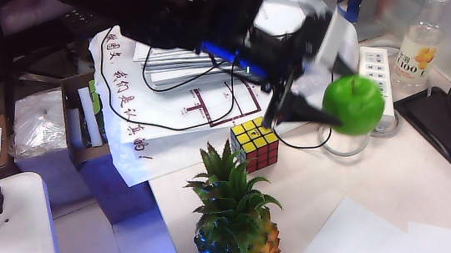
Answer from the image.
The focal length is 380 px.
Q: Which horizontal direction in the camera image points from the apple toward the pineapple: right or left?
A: left
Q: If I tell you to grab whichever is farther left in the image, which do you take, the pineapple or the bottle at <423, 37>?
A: the pineapple
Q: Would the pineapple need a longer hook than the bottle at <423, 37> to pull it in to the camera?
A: no
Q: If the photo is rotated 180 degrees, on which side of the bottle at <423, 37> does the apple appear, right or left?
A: right
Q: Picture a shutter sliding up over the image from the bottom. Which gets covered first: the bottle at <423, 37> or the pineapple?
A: the pineapple
